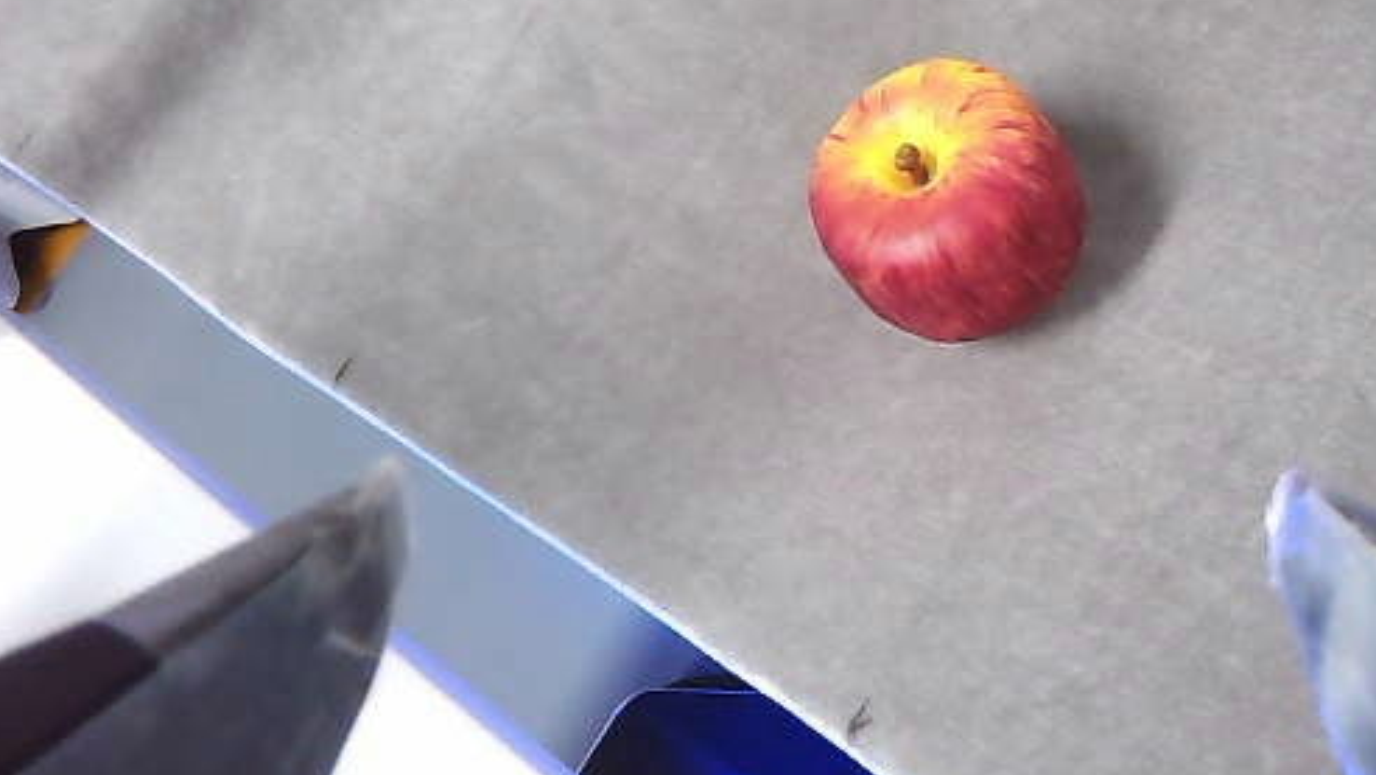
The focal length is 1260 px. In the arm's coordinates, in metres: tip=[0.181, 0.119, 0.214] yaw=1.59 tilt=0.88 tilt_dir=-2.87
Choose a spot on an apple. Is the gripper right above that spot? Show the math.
Apple: at (949, 211)
Going straight down, the gripper lands at: (1083, 744)
Gap right in the picture: about -0.016 m
Gap up in the picture: about 0.115 m
Picture right, in the arm's axes = (cos(yaw), sin(yaw)) = (cos(1.59), sin(1.59)) = (-0.019, 1.000)
Picture up, in the arm's axes = (-sin(yaw), cos(yaw)) = (-1.000, -0.019)
Move = gap right * picture right + gap up * picture up = -0.016 * (-0.019, 1.000) + 0.115 * (-1.000, -0.019) = (-0.115, -0.018) m
Target = tip + move = (0.181, 0.119) + (-0.115, -0.018) = (0.066, 0.101) m
Distance to move = sqrt((-0.115)^2 + (-0.018)^2) = 0.116 m
Lined up (within 0.02 m)? 0.116 >= 0.02, so no
